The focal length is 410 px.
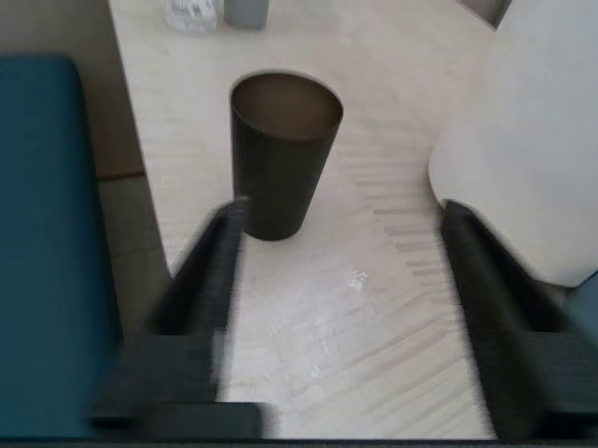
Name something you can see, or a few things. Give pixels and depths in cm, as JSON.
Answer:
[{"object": "matte black cup", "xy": [281, 152], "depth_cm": 25.9}]

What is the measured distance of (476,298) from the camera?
0.309 feet

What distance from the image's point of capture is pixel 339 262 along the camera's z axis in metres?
0.34

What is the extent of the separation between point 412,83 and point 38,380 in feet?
2.04

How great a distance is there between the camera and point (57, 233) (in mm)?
642

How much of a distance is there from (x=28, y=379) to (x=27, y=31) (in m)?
0.84

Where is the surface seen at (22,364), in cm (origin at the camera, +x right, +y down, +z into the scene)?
(-34.1, 17.5, 50.3)

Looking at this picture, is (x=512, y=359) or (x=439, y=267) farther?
(x=439, y=267)

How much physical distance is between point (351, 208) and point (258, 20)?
1.168 feet

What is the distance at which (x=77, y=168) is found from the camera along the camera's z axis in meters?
0.75

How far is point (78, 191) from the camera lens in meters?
0.71

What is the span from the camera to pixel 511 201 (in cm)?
31.4

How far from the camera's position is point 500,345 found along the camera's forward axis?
8.1cm

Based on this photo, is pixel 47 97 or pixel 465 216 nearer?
pixel 465 216

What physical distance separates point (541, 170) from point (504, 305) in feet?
0.81

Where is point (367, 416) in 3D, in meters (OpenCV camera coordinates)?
(0.044, 0.124, 0.260)

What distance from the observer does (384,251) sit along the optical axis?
14.17 inches

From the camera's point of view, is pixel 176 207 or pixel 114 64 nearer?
pixel 176 207
